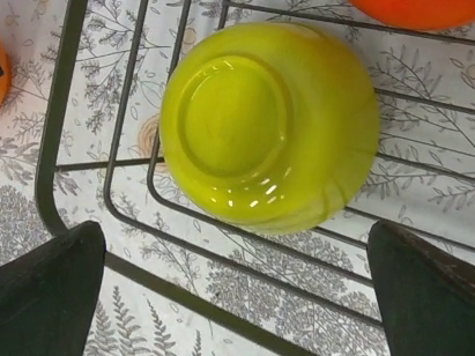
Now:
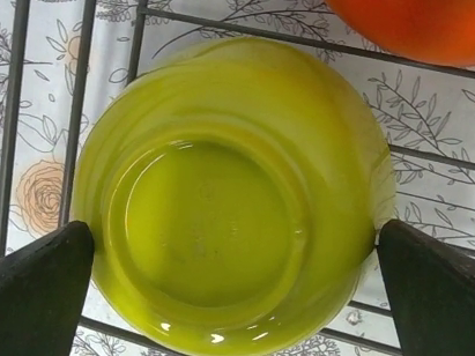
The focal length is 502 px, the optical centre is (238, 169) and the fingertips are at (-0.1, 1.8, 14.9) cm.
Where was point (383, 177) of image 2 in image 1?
[374, 115]
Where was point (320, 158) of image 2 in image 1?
[305, 84]
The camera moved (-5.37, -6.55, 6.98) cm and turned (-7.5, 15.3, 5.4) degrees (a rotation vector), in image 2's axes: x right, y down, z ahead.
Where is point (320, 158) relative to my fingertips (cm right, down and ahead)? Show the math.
Same point in image 1: (305, 84)
Lens distortion: small
Without the rotation = (305, 84) rotated by (7.5, -15.3, -5.4) degrees = (158, 14)
Parallax in x = 158 - 320 = -162 px
Pixels from centre = 158 - 238 = -80 px
Depth = (focal length * move right - pixels from centre * move ahead) / parallax = (502 * (-5.37) - (-80) * 6.98) / (-162) = (-2695.74 - (-558.4)) / (-162) = -2137.34 / (-162) = 13.2 cm
Right of the camera = (x - centre x) * depth / focal length = (320 - 238) * 13.2 / 502 = 2.2 cm
Down from the camera = (y - centre y) * depth / focal length = (158 - 169) * 13.2 / 502 = -0.3 cm
From the fingertips = (right, down, depth) - fingertips = (2.2, -0.3, 13.2) - (-0.1, 1.8, 14.9) = (2.3, -2.1, -1.7) cm
Between the fingers? no
